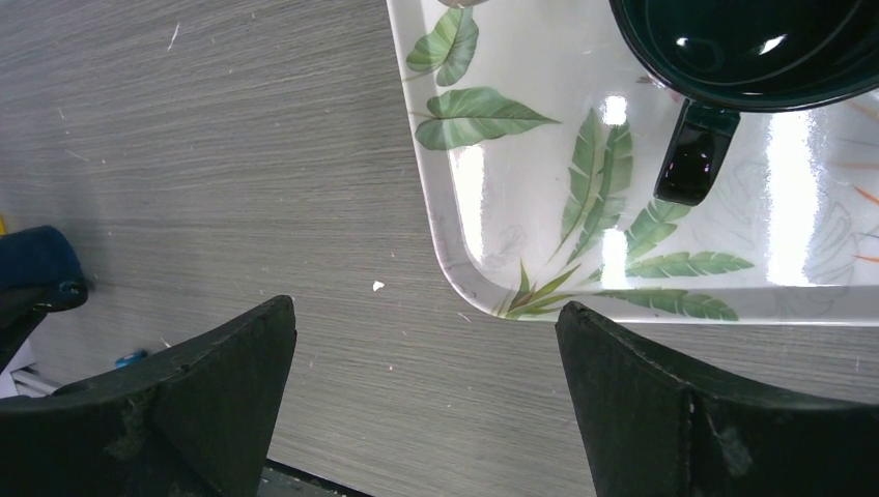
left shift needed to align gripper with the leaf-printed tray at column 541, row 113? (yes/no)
No.

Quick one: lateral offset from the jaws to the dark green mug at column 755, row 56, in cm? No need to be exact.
13 cm to the right.

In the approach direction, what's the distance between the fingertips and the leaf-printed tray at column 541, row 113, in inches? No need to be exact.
Around 5 in.

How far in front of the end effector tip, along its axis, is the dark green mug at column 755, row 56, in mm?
Around 93 mm.

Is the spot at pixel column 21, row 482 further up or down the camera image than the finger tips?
Down.

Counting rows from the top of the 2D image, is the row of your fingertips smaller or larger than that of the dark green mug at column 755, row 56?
Larger.

